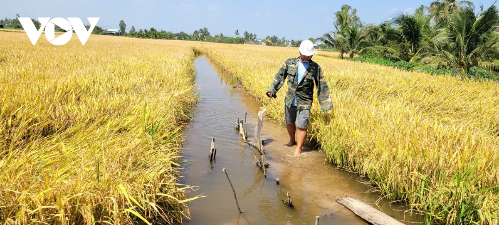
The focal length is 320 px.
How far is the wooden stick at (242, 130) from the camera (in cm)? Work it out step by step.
Endpoints: (240, 120), (244, 140)
True size ≈ 31.0 cm
Size in pixels = √((244 - 240)² + (140 - 120)²) = 20 px
Distance = focal length · true size / size in pixels = 320 · 31.0 / 20 = 496.0 cm
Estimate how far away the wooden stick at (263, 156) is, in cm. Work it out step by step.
Endpoints: (262, 140), (265, 167)
True size ≈ 32.8 cm
Size in pixels = √((265 - 262)² + (167 - 140)²) = 27 px
Distance = focal length · true size / size in pixels = 320 · 32.8 / 27 = 388.7 cm
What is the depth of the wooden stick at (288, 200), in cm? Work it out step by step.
Endpoints: (287, 191), (292, 208)
True size ≈ 15.6 cm
Size in pixels = √((292 - 287)² + (208 - 191)²) = 18 px
Distance = focal length · true size / size in pixels = 320 · 15.6 / 18 = 277.3 cm
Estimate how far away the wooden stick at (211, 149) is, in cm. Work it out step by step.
Endpoints: (212, 137), (211, 160)
True size ≈ 28.7 cm
Size in pixels = √((212 - 211)² + (160 - 137)²) = 23 px
Distance = focal length · true size / size in pixels = 320 · 28.7 / 23 = 399.3 cm
